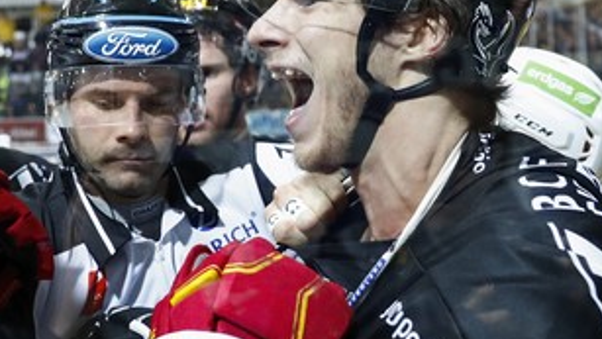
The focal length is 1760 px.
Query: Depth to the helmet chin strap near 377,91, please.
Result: 175.0 cm
